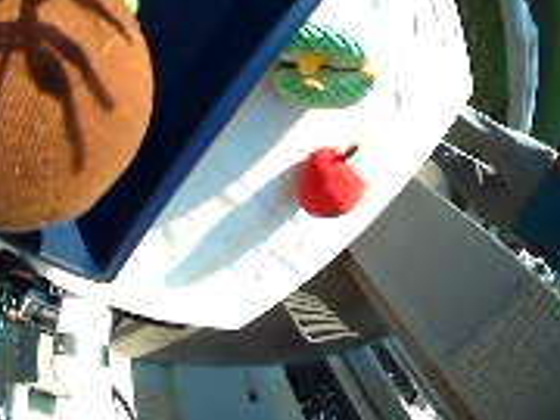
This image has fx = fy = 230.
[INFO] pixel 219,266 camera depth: 0.348 meters
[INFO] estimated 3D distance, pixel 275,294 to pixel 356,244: 1.584 meters
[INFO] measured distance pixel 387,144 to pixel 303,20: 0.277 meters
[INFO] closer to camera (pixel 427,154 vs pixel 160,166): pixel 160,166
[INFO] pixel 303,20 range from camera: 0.088 meters
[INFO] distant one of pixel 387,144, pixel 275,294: pixel 275,294
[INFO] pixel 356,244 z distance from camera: 1.930 meters
